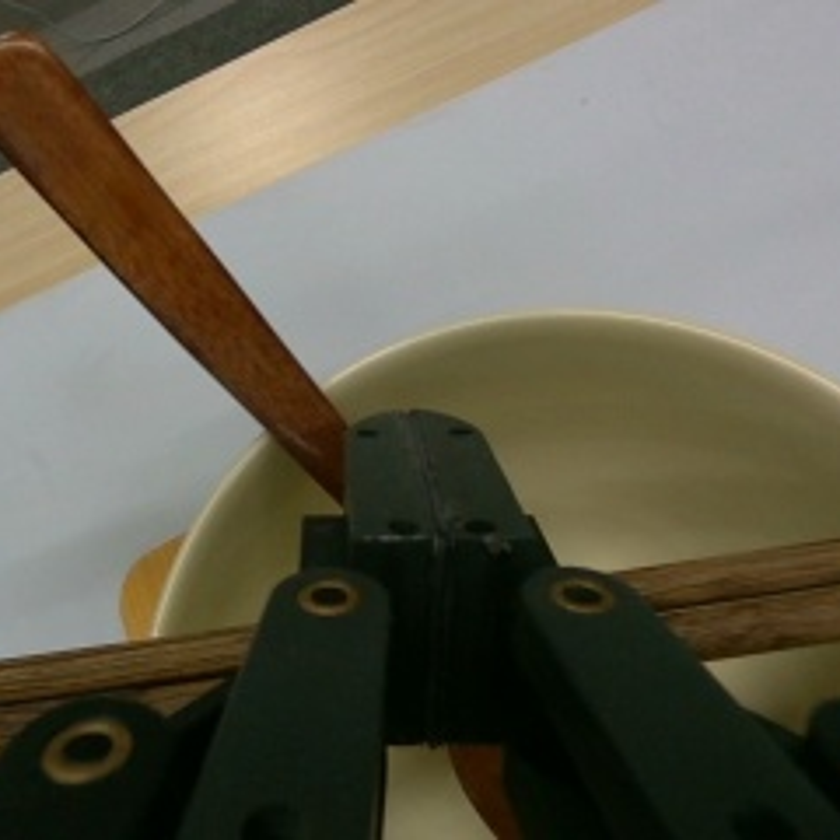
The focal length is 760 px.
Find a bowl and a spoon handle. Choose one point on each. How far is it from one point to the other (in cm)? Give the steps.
Bowl: at (684, 449), depth: about 13.3 cm
Spoon handle: at (43, 124), depth: about 11.7 cm
Offset in the image plane: about 11.8 cm
Depth offset = 13.3 - 11.7 = 1.6 cm
Total distance = sqrt(offset in the image plane^2 + depth offset^2) = sqrt(11.8^2 + 1.6^2) = 11.9 cm
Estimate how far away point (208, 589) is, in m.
0.124
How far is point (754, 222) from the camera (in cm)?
20.2
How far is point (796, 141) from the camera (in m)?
0.210
